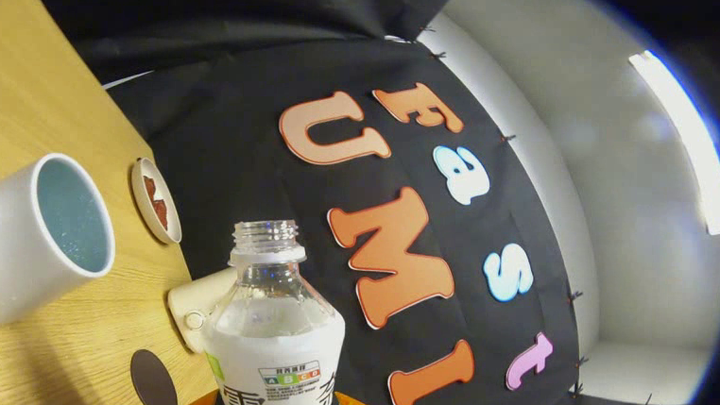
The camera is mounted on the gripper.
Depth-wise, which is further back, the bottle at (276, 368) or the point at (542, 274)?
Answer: point at (542, 274)
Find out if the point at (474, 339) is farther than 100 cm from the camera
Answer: no
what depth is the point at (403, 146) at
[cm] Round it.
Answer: 95
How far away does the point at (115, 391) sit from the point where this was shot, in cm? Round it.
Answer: 12
